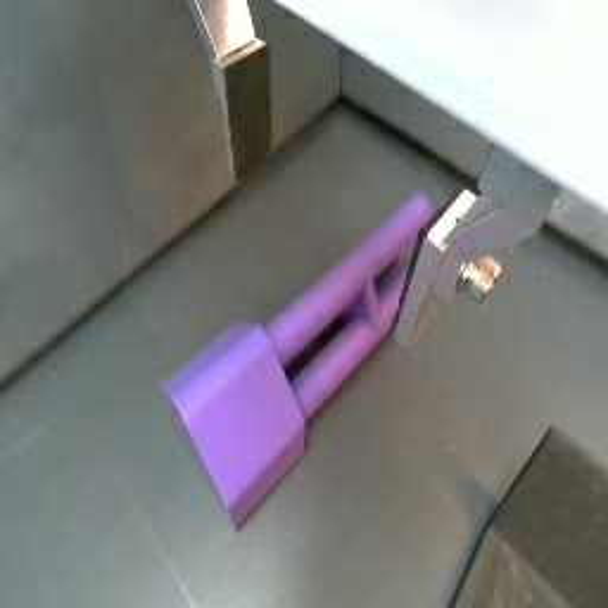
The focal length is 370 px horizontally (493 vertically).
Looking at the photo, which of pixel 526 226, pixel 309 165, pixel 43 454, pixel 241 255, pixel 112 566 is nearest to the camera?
pixel 526 226

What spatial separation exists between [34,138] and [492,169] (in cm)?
21.7

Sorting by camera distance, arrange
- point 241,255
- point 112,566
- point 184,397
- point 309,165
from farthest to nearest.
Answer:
point 309,165 → point 241,255 → point 112,566 → point 184,397

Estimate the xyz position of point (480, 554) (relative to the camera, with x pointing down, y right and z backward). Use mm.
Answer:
(77, 76, -152)

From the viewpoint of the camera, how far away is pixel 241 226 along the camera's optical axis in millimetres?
248

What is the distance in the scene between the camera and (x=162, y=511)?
168 millimetres

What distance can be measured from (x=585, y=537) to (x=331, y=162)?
216 mm

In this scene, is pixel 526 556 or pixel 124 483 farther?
pixel 124 483

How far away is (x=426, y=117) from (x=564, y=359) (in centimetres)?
15.0

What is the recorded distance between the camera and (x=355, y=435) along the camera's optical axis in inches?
7.19

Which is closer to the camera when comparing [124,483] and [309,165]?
[124,483]

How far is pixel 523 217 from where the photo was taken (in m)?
0.091

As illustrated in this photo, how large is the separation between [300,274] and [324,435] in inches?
3.08

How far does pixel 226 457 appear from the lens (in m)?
0.141

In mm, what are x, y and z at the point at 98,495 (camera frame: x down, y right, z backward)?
(66, -92, -172)

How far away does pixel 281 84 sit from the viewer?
0.271 metres

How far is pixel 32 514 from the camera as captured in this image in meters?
0.169

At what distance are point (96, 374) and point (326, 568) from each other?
140 millimetres

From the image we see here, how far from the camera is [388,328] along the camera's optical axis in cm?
19.8

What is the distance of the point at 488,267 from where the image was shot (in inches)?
4.35

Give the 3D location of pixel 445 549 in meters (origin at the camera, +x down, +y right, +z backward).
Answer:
(0.079, 0.064, -0.159)

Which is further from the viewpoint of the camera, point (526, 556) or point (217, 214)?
point (217, 214)

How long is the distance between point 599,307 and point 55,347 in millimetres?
312
